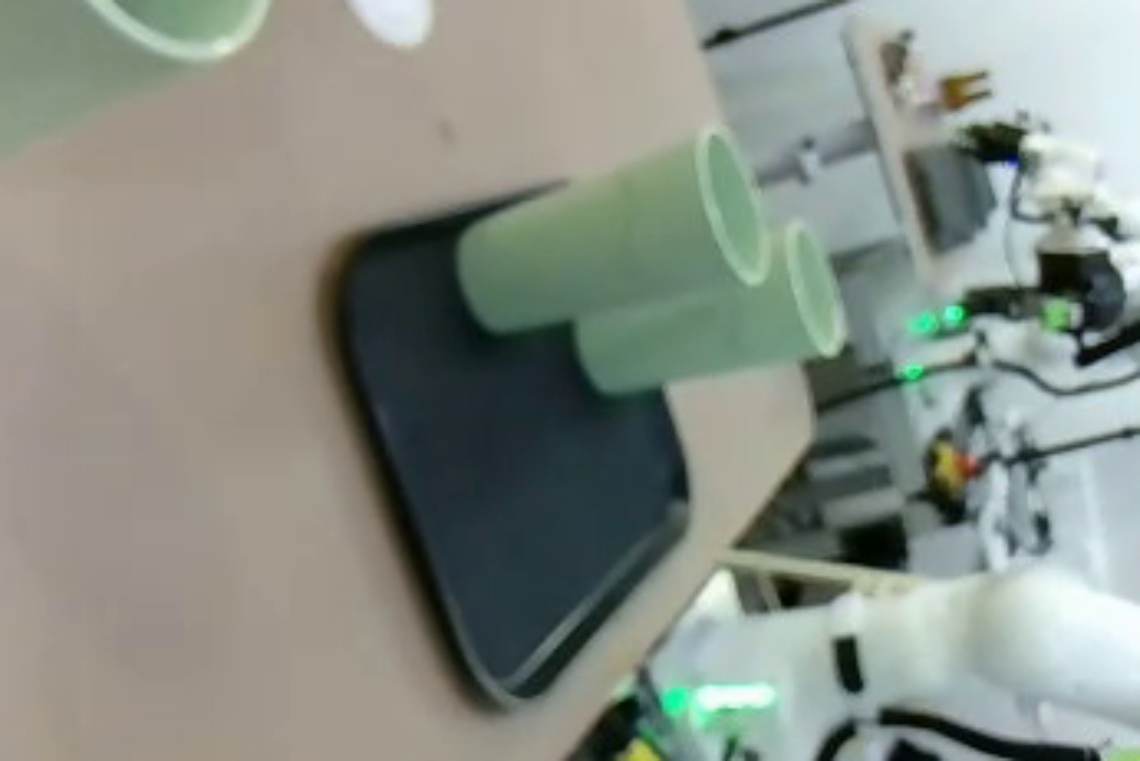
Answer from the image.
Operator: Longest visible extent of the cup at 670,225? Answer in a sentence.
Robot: Tip to tip, the cup at 670,225 measures about 17.6 centimetres.
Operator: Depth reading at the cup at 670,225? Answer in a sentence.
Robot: The cup at 670,225 lies at roughly 61.1 centimetres from the camera.
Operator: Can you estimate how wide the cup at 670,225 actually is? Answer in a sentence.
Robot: From the image, the width of the cup at 670,225 is estimated at 6.9 centimetres.
